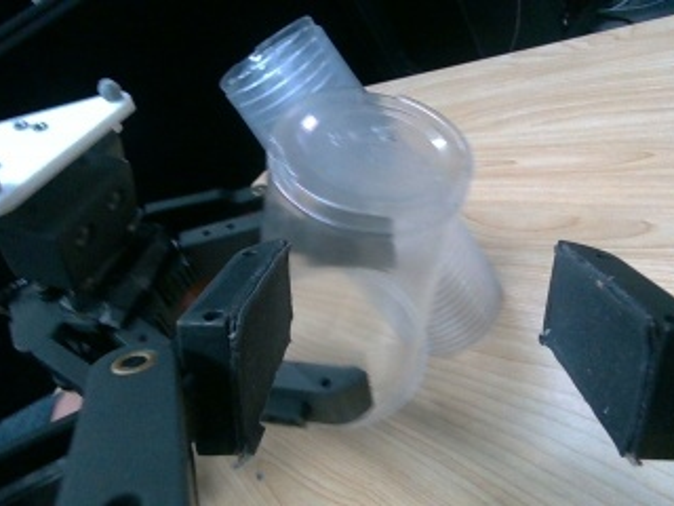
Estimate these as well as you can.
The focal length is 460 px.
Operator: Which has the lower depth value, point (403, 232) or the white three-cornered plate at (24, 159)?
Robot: point (403, 232)
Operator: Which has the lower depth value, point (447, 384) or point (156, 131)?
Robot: point (447, 384)
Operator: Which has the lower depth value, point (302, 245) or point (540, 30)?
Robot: point (302, 245)
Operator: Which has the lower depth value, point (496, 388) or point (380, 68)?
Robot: point (496, 388)
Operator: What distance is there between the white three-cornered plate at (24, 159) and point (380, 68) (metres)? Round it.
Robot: 1.69 m
